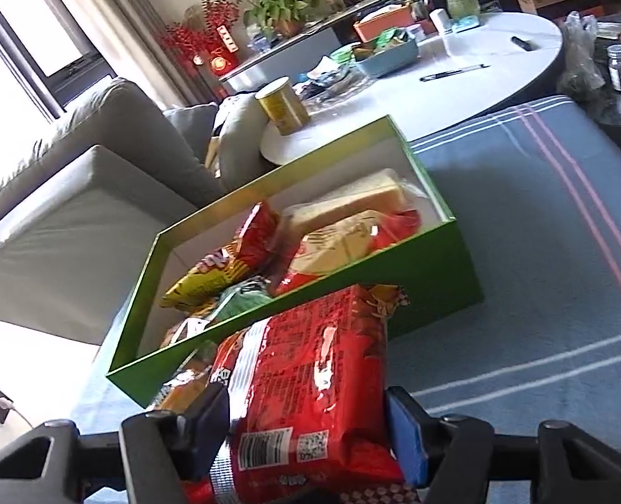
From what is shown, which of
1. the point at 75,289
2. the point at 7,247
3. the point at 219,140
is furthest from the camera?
the point at 219,140

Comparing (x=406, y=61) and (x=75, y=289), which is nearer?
(x=75, y=289)

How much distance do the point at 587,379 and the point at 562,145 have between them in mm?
242

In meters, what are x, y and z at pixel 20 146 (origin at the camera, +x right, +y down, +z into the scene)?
(-1.173, -0.450, 1.586)

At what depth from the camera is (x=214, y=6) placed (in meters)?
2.223

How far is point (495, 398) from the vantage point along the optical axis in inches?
9.14

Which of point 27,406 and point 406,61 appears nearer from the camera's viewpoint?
point 406,61

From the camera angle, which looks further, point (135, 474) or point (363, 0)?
point (363, 0)

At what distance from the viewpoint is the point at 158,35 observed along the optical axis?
2.293 metres

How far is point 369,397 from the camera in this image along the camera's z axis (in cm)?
12.5

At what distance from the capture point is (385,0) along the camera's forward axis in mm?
2088

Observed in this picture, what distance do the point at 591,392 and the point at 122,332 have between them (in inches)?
13.53

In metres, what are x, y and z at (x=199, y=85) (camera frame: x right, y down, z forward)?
(-0.625, -0.952, 2.462)

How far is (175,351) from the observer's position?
305mm

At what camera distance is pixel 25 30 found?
1747 millimetres

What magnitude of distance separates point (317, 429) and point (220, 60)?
2548mm

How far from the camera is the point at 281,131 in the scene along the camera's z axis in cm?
105.5

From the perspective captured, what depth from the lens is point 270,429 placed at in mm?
125

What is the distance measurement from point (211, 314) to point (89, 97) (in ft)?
1.721

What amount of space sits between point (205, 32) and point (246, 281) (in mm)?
2357

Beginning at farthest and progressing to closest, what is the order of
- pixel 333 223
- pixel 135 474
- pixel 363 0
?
pixel 363 0, pixel 333 223, pixel 135 474

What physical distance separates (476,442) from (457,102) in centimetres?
78.2

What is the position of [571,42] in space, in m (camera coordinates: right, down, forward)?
(0.539, -0.443, 0.778)
